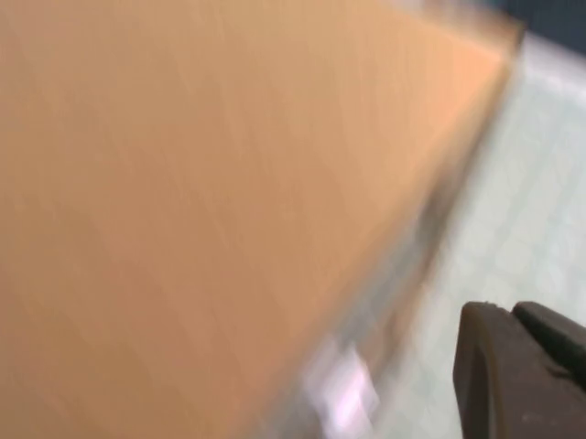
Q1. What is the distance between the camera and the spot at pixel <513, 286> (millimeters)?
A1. approx. 536mm

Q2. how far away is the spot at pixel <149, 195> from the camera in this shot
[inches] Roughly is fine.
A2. approx. 10in

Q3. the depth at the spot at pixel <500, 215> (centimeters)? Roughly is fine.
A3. approx. 59cm

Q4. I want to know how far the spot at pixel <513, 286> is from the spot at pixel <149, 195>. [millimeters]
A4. approx. 401mm

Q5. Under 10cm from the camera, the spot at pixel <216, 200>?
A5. no

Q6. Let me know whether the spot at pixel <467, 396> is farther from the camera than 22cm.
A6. no

